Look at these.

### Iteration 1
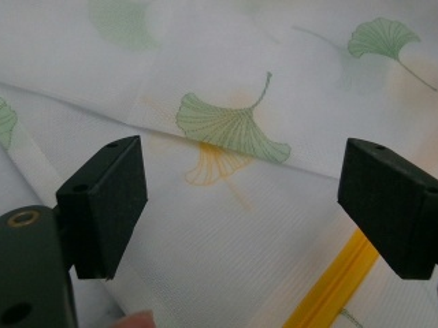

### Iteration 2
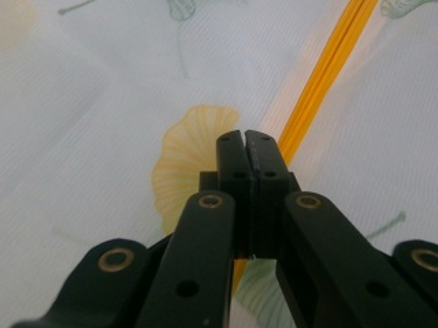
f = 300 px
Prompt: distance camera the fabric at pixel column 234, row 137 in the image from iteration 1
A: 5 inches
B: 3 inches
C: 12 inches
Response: A

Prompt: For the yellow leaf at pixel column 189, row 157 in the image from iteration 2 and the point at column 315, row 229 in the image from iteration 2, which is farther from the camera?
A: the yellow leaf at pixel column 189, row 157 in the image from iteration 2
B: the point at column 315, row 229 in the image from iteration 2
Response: A

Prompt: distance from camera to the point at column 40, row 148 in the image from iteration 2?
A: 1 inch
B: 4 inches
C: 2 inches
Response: B

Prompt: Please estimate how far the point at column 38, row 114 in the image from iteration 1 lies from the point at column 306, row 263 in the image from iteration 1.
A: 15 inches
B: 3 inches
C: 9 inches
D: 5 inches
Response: D

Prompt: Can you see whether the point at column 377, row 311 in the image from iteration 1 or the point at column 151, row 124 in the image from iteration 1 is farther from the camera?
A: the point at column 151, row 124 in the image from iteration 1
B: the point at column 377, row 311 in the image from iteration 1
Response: A

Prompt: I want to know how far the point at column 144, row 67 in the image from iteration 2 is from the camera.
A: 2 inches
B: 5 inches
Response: B

